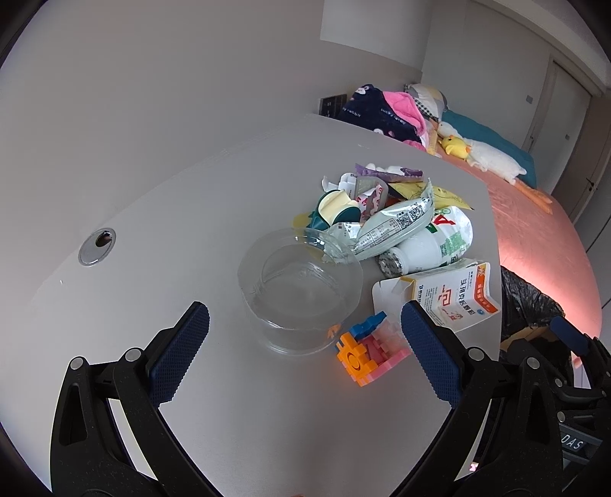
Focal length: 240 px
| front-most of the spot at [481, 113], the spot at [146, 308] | The spot at [146, 308]. |
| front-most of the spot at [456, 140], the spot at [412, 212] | The spot at [412, 212]. |
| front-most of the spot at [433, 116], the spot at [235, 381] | The spot at [235, 381]. |
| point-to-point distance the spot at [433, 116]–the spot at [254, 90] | 172 centimeters. |
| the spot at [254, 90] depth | 37 centimeters. |
